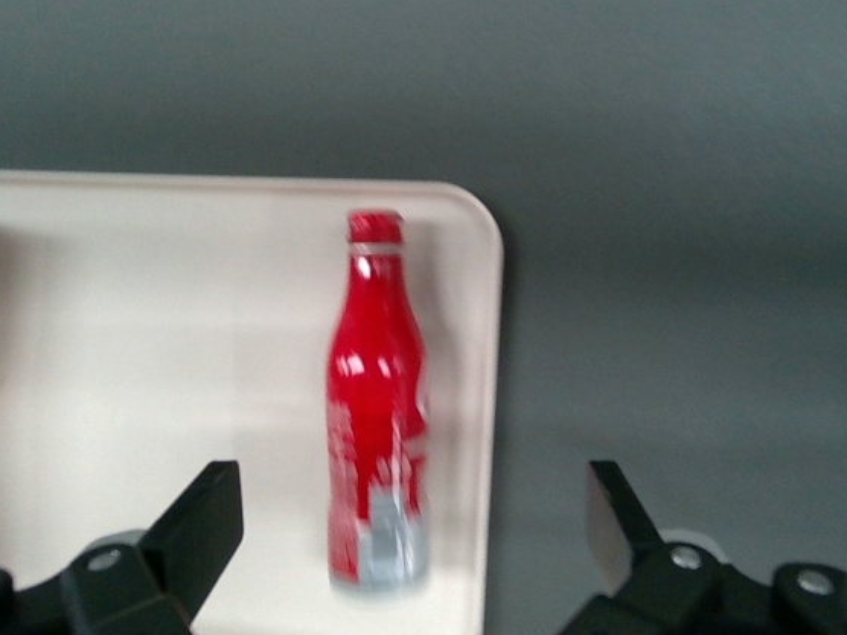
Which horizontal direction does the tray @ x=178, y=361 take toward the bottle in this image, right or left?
Right
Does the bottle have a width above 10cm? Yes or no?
No
